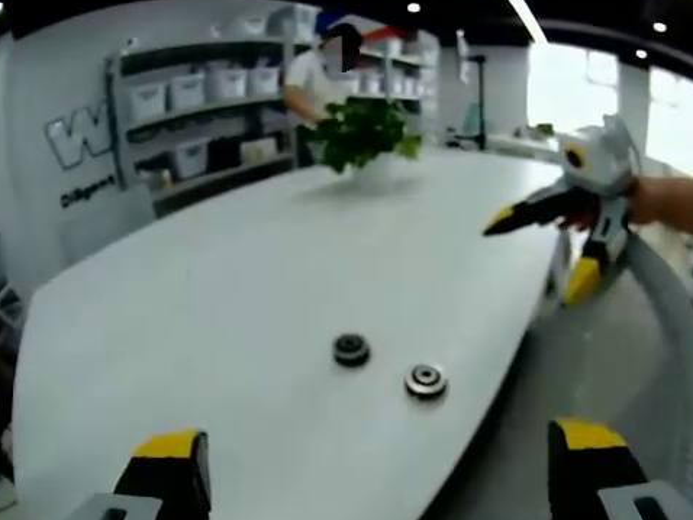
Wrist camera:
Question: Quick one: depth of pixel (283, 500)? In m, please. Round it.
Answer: Approximately 0.20 meters

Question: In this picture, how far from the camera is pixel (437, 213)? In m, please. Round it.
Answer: Approximately 0.76 meters

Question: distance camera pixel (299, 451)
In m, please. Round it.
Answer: Approximately 0.24 meters

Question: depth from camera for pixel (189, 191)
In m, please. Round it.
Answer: Approximately 2.41 meters

